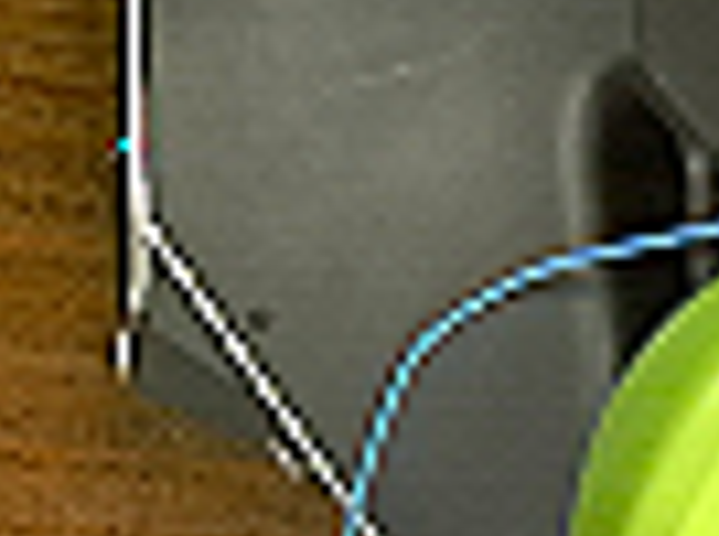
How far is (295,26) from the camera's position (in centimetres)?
41.6

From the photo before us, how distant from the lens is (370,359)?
0.41 meters

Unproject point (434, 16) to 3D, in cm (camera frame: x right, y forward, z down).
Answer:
(3.3, 42.4, -11.2)

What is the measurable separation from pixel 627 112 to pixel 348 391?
172 mm

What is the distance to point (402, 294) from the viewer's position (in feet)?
1.35

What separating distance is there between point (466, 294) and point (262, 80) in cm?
12.6

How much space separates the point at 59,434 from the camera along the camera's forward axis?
0.71 metres

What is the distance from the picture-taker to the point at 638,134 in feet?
1.38

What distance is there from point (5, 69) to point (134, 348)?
32.6 cm

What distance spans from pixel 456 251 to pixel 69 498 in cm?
42.1

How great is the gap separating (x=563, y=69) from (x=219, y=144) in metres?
0.15

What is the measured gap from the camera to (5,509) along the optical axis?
0.69 m

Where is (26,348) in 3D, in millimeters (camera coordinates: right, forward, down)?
(-230, 689, 55)

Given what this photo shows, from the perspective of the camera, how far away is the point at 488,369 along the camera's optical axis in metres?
0.41

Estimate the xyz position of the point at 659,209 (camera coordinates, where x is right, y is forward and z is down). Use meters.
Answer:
(0.128, 0.410, -0.025)

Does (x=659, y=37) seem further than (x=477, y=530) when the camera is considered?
Yes

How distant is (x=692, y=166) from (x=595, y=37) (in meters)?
0.08

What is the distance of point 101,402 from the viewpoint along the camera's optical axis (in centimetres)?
70.0

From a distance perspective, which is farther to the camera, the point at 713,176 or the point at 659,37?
the point at 659,37

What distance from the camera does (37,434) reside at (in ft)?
2.31
